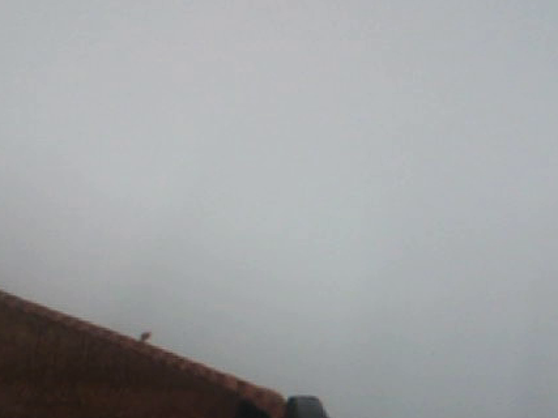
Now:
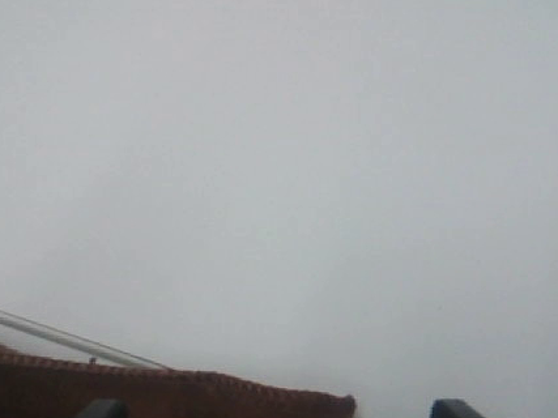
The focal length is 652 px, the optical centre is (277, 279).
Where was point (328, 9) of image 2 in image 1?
[345, 81]
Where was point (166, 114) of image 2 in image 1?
[203, 180]
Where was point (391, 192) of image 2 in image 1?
[389, 253]
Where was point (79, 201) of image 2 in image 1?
[131, 258]
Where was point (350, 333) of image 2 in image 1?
[348, 377]
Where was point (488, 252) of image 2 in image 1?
[467, 309]
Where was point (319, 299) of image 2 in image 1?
[324, 347]
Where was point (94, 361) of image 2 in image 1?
moved
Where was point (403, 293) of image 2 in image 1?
[393, 343]
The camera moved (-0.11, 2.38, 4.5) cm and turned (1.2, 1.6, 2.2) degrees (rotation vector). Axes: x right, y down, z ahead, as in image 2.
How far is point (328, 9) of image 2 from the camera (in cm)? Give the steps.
Same point in image 1: (345, 81)
Lens distortion: small
Without the rotation = (345, 81) rotated by (-1.2, -1.6, -2.2) degrees = (319, 94)
Shift in y = 94 - 9 = 85 px
Pixels from centre = 94 - 279 = -185 px
Depth = (focal length · move down - pixels from centre · move ahead) / shift = (652 · 2.38 - (-185) · 4.5) / 85 = (1551.76 - (-832.5)) / 85 = 2384.26 / 85 = 28.1 cm
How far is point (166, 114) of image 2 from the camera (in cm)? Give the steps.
Same point in image 1: (203, 180)
Lens distortion: small
Without the rotation = (203, 180) rotated by (-1.2, -1.6, -2.2) degrees = (181, 197)
Shift in y = 197 - 114 = 83 px
Pixels from centre = 197 - 279 = -82 px
Depth = (focal length · move down - pixels from centre · move ahead) / shift = (652 · 2.38 - (-82) · 4.5) / 83 = (1551.76 - (-369)) / 83 = 1920.76 / 83 = 23.1 cm
